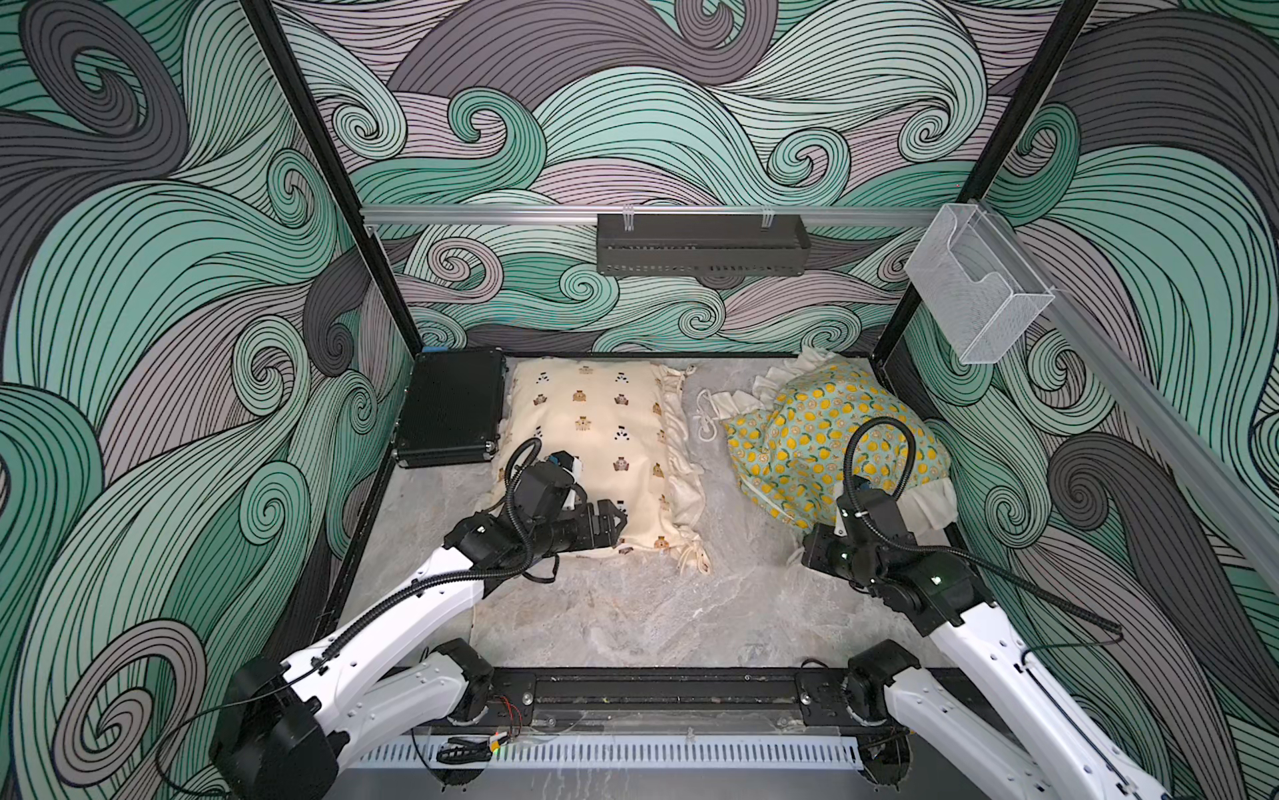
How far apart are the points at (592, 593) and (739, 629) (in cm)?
26.0
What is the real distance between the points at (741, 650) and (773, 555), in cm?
18.2
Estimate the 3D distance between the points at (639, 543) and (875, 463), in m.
0.466
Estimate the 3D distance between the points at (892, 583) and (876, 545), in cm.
4.3
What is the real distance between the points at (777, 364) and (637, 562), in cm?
61.6
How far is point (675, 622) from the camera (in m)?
0.829
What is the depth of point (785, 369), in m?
1.182
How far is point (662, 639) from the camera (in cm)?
81.2
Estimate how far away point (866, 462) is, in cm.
90.7
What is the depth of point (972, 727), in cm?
54.7
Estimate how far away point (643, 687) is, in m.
0.773
